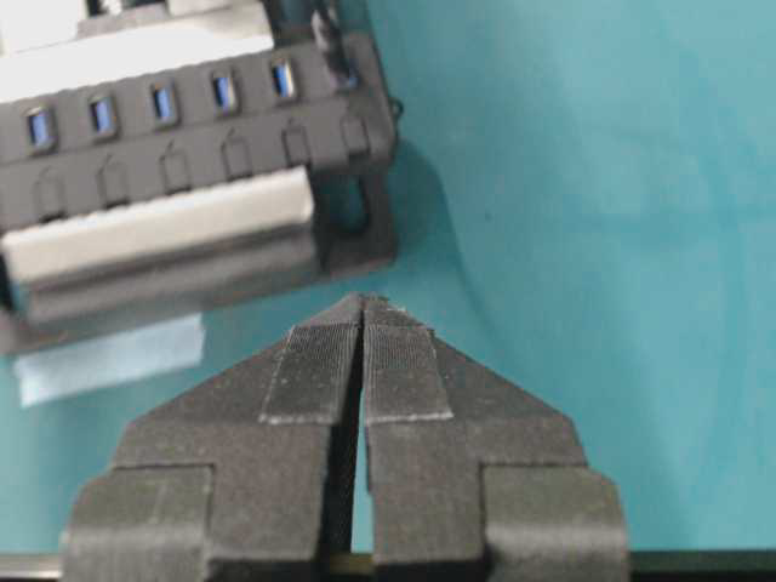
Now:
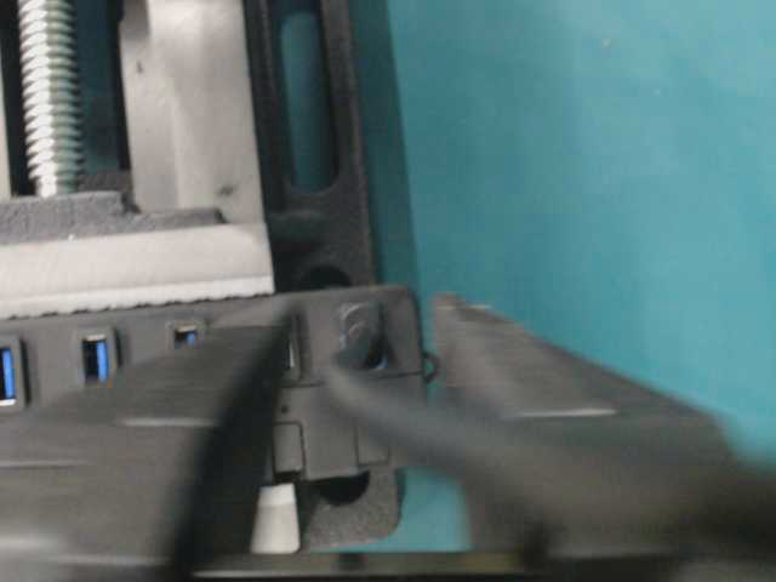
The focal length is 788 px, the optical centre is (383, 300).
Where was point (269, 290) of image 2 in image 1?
[270, 46]
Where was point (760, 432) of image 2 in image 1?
[670, 162]
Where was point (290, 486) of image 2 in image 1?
[301, 167]
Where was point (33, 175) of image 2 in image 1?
[103, 6]
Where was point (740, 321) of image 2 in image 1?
[638, 84]
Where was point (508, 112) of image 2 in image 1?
out of view
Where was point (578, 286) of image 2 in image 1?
[508, 74]
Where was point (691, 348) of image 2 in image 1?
[603, 107]
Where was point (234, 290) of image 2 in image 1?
[246, 49]
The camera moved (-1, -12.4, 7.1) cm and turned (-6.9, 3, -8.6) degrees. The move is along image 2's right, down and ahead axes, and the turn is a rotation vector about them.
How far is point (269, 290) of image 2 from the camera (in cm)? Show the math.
In image 1: (270, 46)
Lens distortion: small
With the camera's turn undone = (270, 46) rotated by (6.9, -3, 8.6) degrees = (270, -84)
Parallax in y = -84 - 290 = -374 px
Pixels from centre = -84 - 300 = -384 px
Depth = (focal length * move down - pixels from centre * move ahead) / parallax = (788 * (-12.4) - (-384) * 7.1) / (-374) = (-9771.2 - (-2726.4)) / (-374) = -7044.8 / (-374) = 18.8 cm
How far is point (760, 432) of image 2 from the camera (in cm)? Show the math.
In image 1: (670, 162)
Lens distortion: small
With the camera's turn undone = (670, 162) rotated by (6.9, -3, 8.6) degrees = (655, 108)
Parallax in y = 108 - 432 = -324 px
Pixels from centre = 108 - 300 = -192 px
Depth = (focal length * move down - pixels from centre * move ahead) / parallax = (788 * (-12.4) - (-192) * 7.1) / (-324) = (-9771.2 - (-1363.2)) / (-324) = -8408 / (-324) = 26.0 cm
